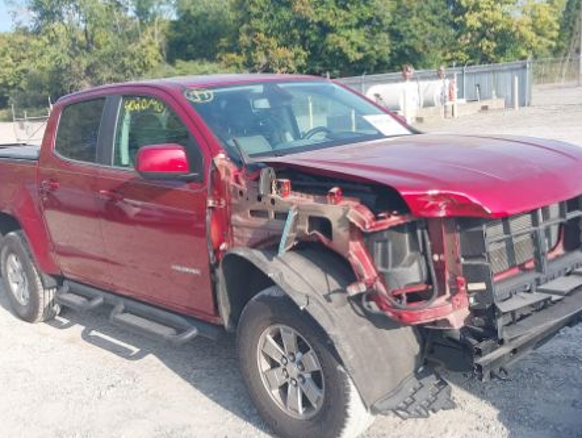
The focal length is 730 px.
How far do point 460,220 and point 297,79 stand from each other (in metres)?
2.48

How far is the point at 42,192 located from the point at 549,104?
28.2 m

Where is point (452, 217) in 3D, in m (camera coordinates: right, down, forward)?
(0.75, -0.01, 3.42)

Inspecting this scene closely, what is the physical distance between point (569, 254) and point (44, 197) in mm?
4037

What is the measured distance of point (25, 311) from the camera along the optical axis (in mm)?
6609

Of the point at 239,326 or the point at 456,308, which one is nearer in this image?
the point at 456,308

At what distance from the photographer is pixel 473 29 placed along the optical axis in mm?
56782

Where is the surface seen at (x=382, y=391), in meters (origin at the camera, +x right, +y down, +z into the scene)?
(0.45, 0.85, 3.56)

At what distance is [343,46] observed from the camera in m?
43.6

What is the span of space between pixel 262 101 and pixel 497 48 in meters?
55.7

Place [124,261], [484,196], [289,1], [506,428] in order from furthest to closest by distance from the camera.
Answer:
[289,1] → [124,261] → [506,428] → [484,196]

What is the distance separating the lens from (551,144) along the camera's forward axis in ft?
14.6

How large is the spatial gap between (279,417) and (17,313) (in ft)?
12.1

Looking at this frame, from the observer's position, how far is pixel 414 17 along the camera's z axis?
156 feet

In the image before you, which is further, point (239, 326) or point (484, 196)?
point (239, 326)

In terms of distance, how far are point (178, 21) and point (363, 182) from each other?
176ft

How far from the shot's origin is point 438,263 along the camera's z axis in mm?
3475

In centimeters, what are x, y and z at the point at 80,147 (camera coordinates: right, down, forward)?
(-161, -54, 553)

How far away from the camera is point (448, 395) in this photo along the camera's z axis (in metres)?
3.87

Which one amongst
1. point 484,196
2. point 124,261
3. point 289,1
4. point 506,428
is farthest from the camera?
point 289,1

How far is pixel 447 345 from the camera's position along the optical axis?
3.72 meters

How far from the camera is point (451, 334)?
11.6 feet

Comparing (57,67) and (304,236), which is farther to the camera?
(57,67)
